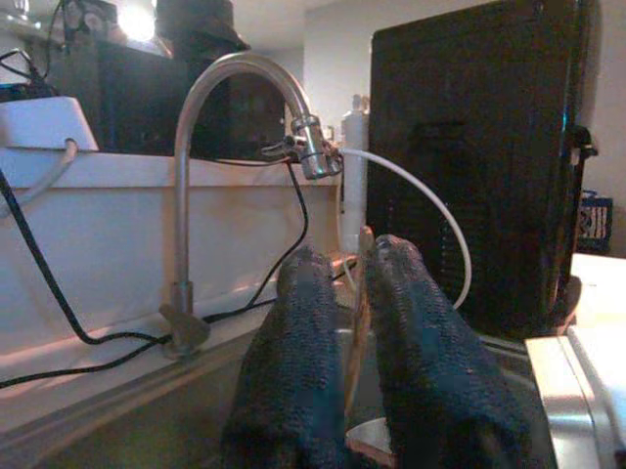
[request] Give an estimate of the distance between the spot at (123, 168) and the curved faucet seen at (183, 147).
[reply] 6.7 cm
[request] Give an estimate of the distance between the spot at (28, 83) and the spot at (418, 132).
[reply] 46.8 cm
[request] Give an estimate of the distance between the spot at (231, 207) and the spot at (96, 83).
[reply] 23.6 cm
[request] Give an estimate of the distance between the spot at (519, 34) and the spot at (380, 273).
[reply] 52.1 cm
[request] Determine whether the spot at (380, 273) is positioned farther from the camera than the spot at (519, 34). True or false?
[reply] False
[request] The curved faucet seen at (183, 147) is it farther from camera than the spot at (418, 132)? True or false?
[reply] False
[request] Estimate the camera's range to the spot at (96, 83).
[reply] 49.8 cm
